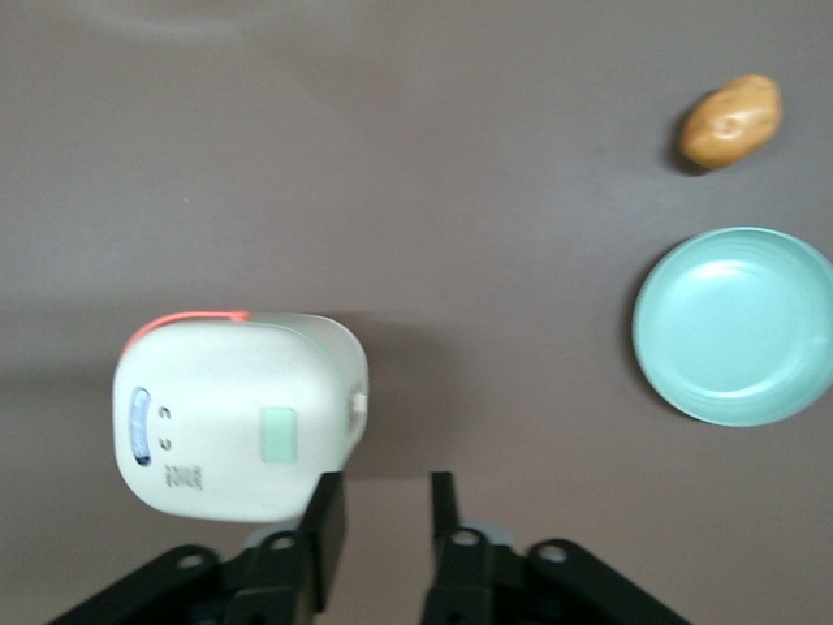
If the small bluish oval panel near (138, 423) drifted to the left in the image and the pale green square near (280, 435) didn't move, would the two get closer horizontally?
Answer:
no
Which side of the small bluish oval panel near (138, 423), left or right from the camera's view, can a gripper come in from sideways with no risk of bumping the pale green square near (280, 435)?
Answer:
left
